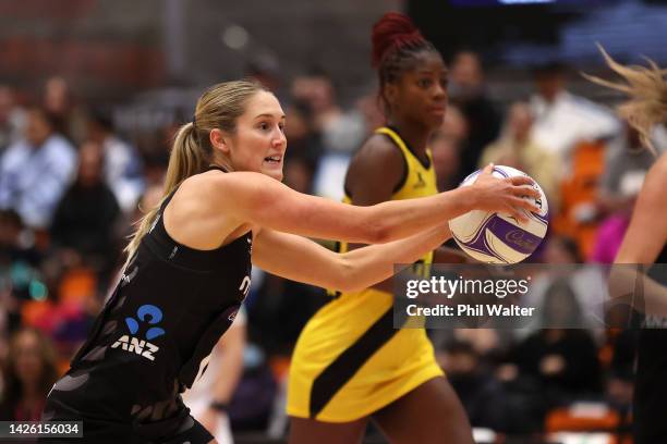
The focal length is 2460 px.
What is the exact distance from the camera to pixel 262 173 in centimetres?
829

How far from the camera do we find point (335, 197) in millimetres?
19875

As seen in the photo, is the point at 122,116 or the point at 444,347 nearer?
the point at 444,347

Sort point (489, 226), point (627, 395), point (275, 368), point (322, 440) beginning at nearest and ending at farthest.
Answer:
1. point (489, 226)
2. point (322, 440)
3. point (627, 395)
4. point (275, 368)

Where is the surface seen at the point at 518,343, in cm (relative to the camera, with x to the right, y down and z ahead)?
(123, 81, 1633)

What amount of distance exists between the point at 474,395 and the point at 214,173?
8033 millimetres

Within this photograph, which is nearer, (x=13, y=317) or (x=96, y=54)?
(x=13, y=317)

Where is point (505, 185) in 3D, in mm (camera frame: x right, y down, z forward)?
(530, -113, 7605)

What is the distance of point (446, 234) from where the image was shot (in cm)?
851

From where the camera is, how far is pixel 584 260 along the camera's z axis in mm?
17234

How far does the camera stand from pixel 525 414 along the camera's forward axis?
1535 centimetres

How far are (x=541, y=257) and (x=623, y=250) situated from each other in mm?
8857

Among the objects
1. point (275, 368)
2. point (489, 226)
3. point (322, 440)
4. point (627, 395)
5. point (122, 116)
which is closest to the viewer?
point (489, 226)

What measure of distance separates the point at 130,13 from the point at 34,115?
581 cm

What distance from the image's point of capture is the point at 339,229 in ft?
25.6

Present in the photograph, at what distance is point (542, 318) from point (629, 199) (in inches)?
331

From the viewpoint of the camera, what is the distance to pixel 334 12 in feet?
84.6

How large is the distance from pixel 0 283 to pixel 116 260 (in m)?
1.05

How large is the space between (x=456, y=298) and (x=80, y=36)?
21.3 m

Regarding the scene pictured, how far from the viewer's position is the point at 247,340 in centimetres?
1869

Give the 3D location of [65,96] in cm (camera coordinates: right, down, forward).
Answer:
(-265, -125, 2441)

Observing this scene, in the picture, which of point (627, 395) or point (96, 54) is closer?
point (627, 395)

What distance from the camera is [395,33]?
34.9ft
